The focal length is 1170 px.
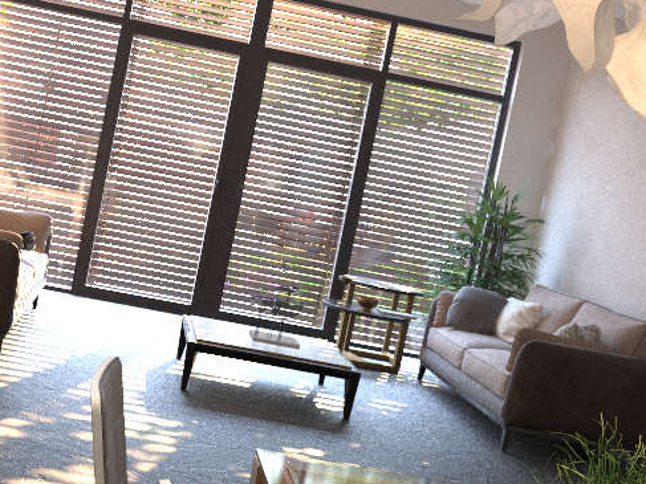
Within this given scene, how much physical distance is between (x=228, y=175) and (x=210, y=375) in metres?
2.99

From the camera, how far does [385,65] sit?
33.7ft

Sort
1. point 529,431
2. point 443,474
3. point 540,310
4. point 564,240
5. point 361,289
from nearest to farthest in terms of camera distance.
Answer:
point 443,474 → point 529,431 → point 540,310 → point 564,240 → point 361,289

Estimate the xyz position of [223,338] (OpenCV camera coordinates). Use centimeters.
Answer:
(-61, 59, 712)

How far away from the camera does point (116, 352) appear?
302 inches

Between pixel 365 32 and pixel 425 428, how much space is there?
425 centimetres

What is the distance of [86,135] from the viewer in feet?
32.8

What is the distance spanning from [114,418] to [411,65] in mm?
8434

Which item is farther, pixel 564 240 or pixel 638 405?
pixel 564 240

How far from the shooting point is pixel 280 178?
405 inches

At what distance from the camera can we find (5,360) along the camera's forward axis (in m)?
6.66

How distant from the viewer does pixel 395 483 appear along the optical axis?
2.65 m

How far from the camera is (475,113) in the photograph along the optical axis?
10.5 m

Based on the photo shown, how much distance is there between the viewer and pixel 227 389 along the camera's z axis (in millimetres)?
7193

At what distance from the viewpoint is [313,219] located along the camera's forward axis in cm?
1035

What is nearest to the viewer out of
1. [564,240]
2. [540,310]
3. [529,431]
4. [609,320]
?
[529,431]

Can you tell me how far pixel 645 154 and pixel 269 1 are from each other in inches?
136

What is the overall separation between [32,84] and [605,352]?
535 cm

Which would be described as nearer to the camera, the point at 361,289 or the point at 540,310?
the point at 540,310

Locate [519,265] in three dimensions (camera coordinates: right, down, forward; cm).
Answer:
(171, 21, 1047)

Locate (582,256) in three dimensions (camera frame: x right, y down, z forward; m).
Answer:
(2.01, 0.11, 9.30)

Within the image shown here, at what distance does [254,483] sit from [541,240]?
7953 millimetres

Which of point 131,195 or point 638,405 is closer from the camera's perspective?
point 638,405
